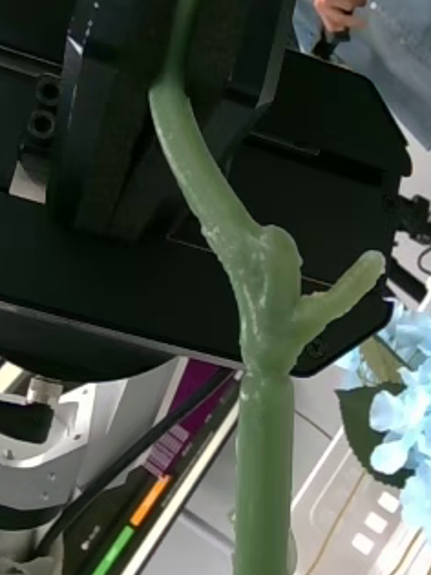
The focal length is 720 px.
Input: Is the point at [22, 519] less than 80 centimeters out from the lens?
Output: yep
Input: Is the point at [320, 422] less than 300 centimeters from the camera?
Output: yep
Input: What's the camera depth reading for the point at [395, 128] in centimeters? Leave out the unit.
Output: 14.5
